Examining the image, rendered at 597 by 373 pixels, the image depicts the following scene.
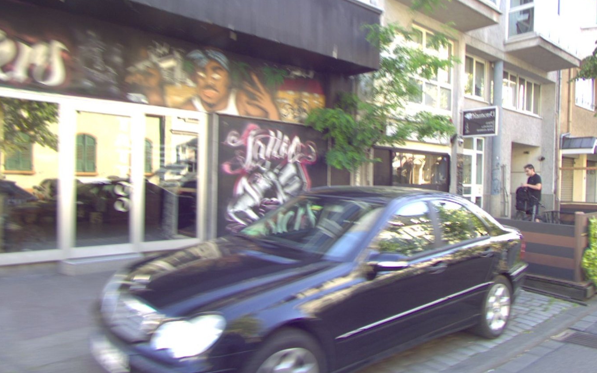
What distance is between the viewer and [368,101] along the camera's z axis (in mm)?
10042

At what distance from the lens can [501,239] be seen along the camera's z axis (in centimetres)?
439

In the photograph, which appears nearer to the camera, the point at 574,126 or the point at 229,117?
the point at 229,117

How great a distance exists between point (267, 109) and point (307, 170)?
142 cm

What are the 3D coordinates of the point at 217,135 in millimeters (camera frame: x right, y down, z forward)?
(-1388, -842, 7493)

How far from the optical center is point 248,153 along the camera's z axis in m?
7.89

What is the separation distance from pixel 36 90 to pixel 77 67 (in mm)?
622

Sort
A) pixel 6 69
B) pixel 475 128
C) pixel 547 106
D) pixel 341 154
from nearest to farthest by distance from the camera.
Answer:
1. pixel 6 69
2. pixel 341 154
3. pixel 475 128
4. pixel 547 106

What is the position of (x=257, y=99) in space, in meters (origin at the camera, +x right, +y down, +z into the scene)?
(-0.75, -1.56, 8.13)

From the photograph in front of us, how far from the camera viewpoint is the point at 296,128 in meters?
8.56

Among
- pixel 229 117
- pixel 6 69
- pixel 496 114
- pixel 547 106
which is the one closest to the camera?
pixel 6 69

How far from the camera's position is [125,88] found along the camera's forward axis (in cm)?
661

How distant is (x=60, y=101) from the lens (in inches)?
237

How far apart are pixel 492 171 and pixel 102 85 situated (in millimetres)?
12982

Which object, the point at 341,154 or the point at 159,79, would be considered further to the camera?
the point at 341,154

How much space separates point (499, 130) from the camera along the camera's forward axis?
14.7 meters

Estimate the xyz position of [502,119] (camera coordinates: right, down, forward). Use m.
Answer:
(6.81, -2.16, 14.72)

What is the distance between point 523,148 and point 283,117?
14.1m

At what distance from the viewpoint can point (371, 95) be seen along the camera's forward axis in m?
10.1

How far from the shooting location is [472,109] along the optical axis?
1262 cm

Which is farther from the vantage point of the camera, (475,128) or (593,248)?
(475,128)

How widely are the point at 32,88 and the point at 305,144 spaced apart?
4.71 metres

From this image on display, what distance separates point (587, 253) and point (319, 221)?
12.7ft
